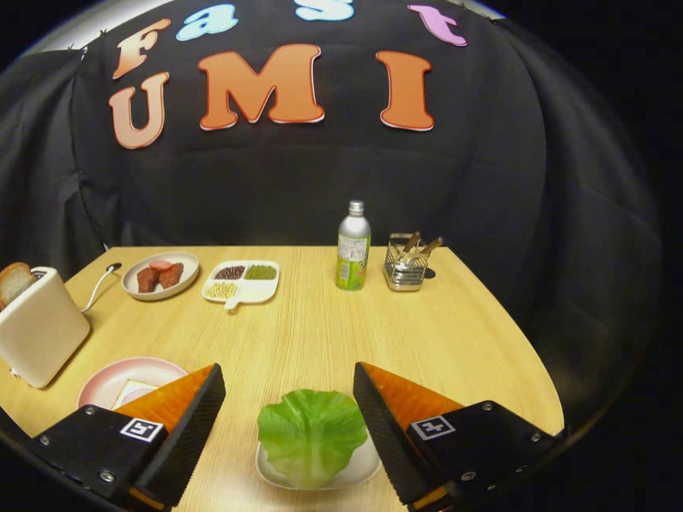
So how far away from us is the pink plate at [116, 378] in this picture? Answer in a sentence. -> The range from the camera to the pink plate at [116, 378] is 8.4 inches.
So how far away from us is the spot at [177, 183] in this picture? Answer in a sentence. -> The range from the camera to the spot at [177, 183] is 27.7 inches.
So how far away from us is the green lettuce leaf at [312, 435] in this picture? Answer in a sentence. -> The range from the camera to the green lettuce leaf at [312, 435] is 8.0 inches.
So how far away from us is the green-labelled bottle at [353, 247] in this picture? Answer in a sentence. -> The range from the camera to the green-labelled bottle at [353, 247] is 18.3 inches.
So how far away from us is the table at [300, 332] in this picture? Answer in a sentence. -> The range from the camera to the table at [300, 332] is 15.5 inches.
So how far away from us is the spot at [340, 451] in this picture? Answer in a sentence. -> The range from the camera to the spot at [340, 451] is 7.4 inches.
